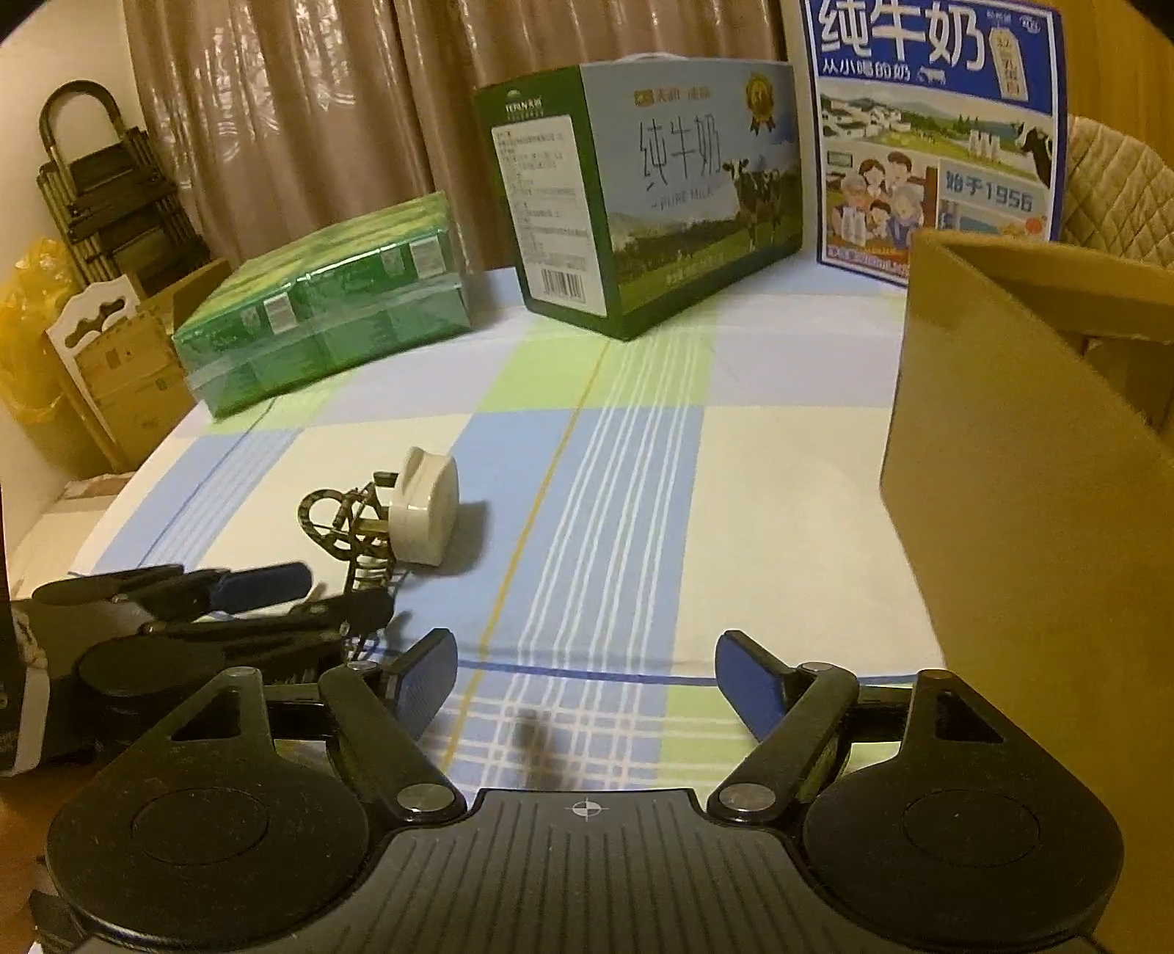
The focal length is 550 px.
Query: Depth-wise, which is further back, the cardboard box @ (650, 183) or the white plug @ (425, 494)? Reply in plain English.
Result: Of the cardboard box @ (650, 183) and the white plug @ (425, 494), the one sitting further away is the cardboard box.
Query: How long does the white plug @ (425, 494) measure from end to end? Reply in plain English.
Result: End to end, the white plug @ (425, 494) spans about 5.2 centimeters.
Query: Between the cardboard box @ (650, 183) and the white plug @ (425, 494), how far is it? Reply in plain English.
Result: The vector from the white plug @ (425, 494) to the cardboard box @ (650, 183) has a length of 26.3 centimeters.
